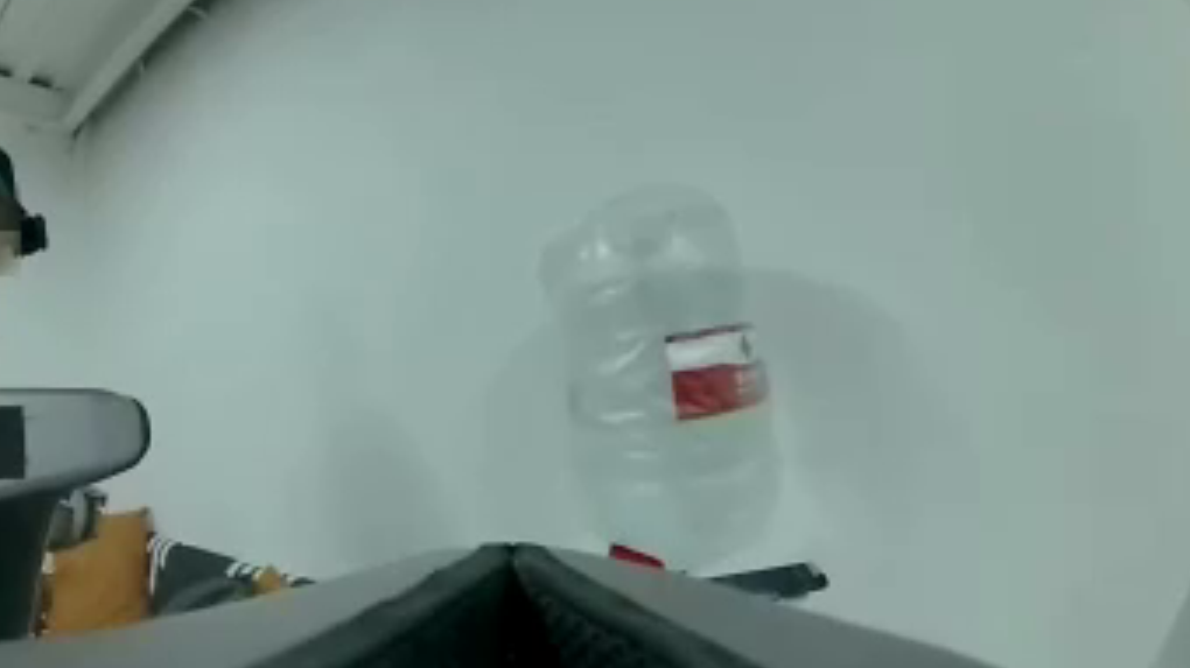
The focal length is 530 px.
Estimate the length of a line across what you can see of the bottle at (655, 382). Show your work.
Actual size ≈ 24.0 cm
Edge pixels: (566, 398), (759, 364)
Size in the image = sqrt((759 - 566)^2 + (398 - 364)^2) = 196 px
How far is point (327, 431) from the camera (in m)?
1.232
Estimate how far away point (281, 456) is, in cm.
131.0
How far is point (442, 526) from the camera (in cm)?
104.5
